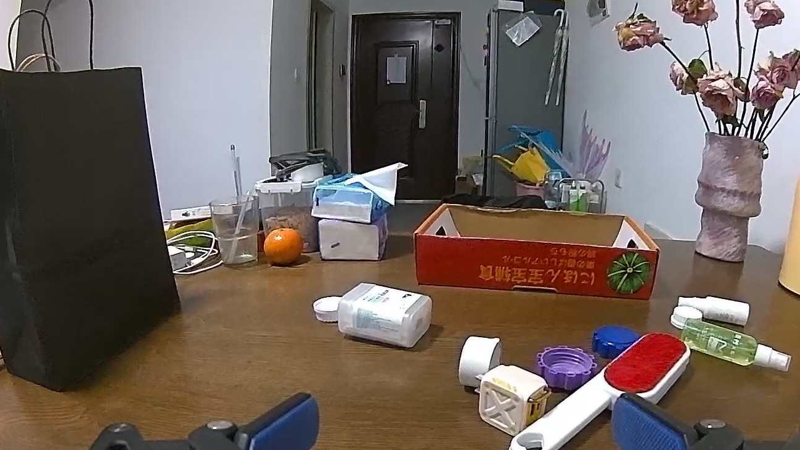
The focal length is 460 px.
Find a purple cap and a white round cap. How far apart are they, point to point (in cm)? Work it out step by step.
Purple cap: pixel (566, 368), depth ≈ 40.9 cm
White round cap: pixel (326, 307), depth ≈ 51.3 cm
Gap across the image ≈ 25.6 cm
Depth gap = 51.3 − 40.9 = 10.4 cm
Total distance = √(gap across the image² + depth gap²) = √(25.6² + 10.4²) = 27.6 cm
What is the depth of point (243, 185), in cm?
275.4
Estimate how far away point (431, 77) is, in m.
4.605
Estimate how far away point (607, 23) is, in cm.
210.4
